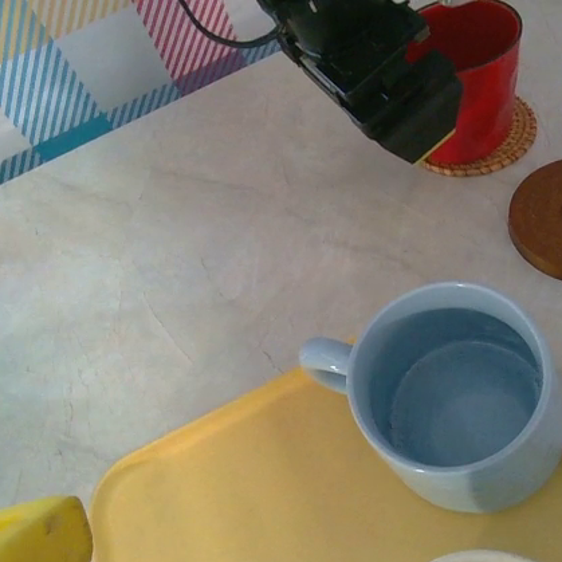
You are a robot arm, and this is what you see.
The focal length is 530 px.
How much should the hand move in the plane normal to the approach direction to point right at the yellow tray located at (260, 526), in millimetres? Aligning the claw with the yellow tray located at (260, 526) in gripper coordinates takes 48 mm left and 168 mm down.
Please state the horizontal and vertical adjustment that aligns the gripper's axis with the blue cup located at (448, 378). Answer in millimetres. In the gripper's own frame, pointing the fingers straight at the blue cup located at (448, 378) calls for a shift of 62 mm right and 95 mm down.
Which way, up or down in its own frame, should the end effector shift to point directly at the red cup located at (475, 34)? To aim directly at the red cup located at (475, 34), the end effector must shift, in its own frame, up.
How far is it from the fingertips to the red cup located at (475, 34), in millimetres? Around 394 mm to the red cup located at (475, 34).
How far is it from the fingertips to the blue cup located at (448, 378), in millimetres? Around 228 mm to the blue cup located at (448, 378).
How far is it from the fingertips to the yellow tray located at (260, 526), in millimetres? Around 232 mm to the yellow tray located at (260, 526).
